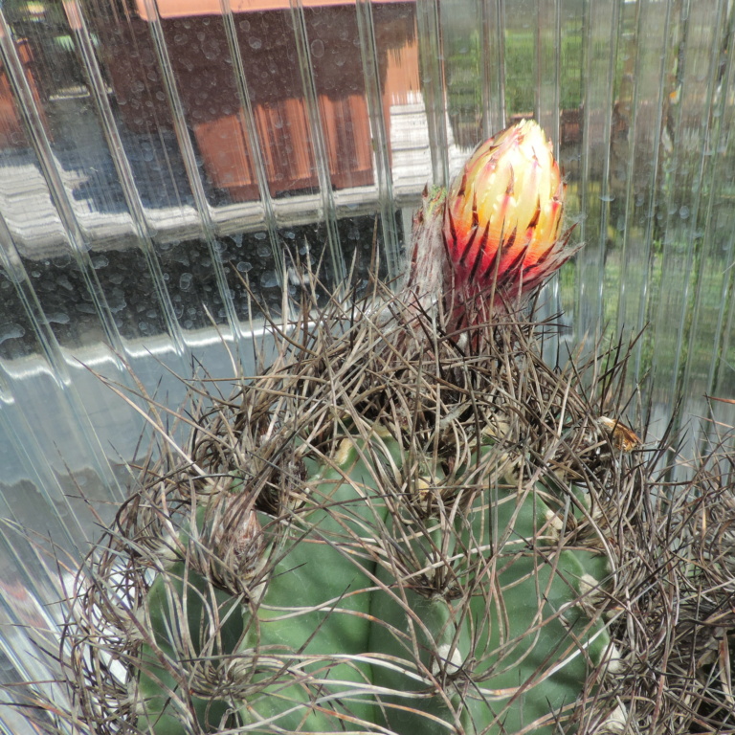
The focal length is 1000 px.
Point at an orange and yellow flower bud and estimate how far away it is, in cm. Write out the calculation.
Location: (505, 216)
Edges: (490, 295), (525, 121)
Span in pixels = sqrt((525 - 490)**2 + (295 - 121)**2) = 177 px
True span ~ 4.2 cm
Depth = focal length * true span / span in pixels = 1000 * 4.2 / 177 = 23.7 cm
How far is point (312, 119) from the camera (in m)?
0.322
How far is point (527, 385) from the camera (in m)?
0.227
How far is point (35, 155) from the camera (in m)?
0.287
